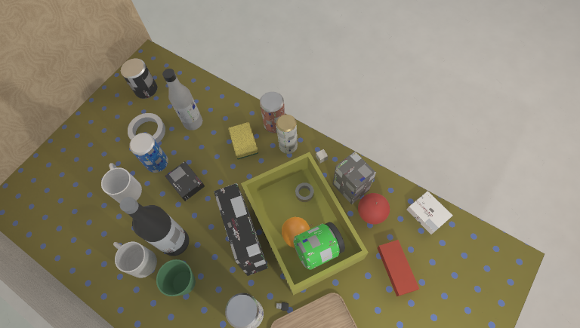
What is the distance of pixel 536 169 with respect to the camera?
6.108ft

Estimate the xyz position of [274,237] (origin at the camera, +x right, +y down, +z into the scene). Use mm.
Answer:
(-41, 192, 1011)

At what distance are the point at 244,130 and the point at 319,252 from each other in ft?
1.442

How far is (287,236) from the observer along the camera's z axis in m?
0.944

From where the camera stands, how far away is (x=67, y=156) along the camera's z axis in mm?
1141

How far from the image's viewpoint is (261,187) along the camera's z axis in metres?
1.058

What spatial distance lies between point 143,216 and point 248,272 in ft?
0.981

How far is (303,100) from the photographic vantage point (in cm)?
207.9

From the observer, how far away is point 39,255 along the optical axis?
101.5cm

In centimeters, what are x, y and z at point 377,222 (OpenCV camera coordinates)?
(21.9, 14.8, 97.7)

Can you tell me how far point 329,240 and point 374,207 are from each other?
160 millimetres

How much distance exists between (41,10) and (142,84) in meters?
0.302

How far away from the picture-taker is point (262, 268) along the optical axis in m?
0.952

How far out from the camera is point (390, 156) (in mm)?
1919

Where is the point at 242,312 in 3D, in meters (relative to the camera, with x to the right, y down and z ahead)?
(-0.102, 0.322, 0.833)

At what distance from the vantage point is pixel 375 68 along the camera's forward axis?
2152mm

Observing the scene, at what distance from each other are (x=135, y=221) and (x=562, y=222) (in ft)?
5.934

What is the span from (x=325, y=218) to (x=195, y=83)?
1.981 ft
